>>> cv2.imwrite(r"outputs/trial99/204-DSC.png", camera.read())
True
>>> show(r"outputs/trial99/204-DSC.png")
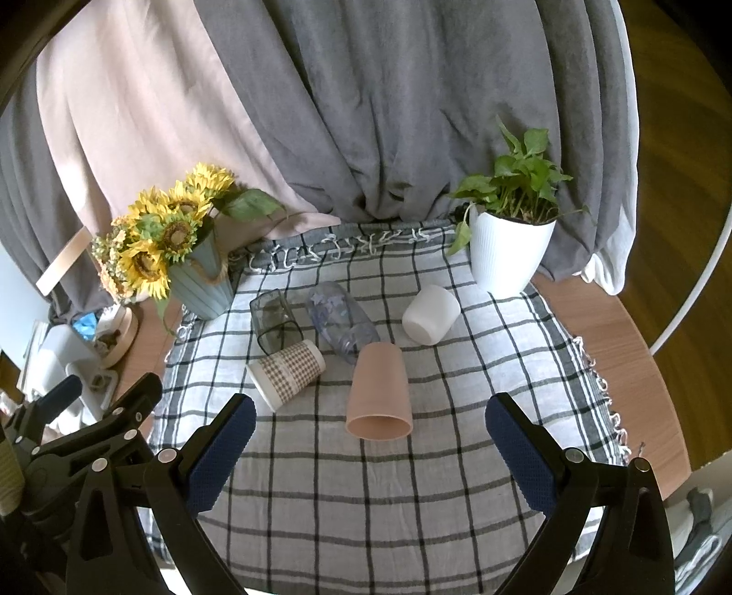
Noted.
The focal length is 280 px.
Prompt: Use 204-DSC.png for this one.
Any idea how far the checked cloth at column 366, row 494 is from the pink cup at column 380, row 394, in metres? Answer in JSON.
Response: {"result_m": 0.123}

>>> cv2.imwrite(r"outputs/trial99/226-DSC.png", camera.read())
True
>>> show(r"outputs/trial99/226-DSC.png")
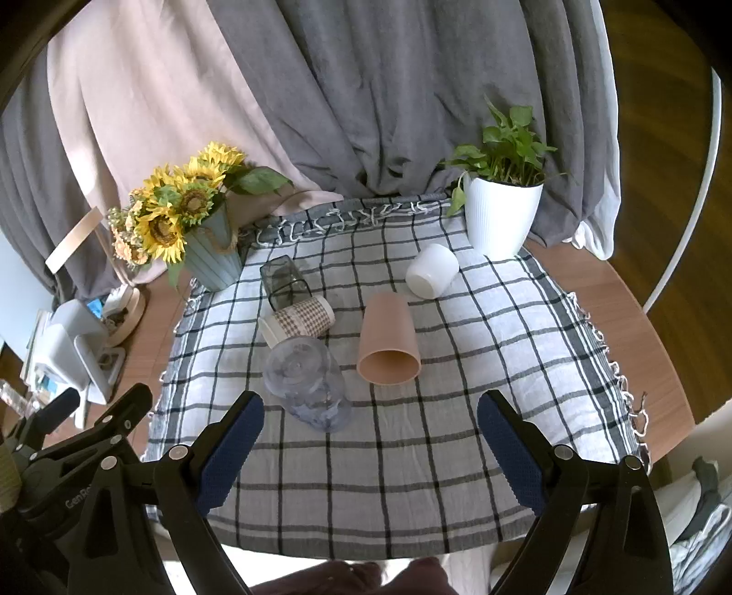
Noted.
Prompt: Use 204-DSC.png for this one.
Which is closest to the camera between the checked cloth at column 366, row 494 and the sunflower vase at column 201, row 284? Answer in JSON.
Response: {"result": "checked cloth"}

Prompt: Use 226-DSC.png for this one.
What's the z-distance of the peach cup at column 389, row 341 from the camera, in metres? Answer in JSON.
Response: {"result_m": 0.306}

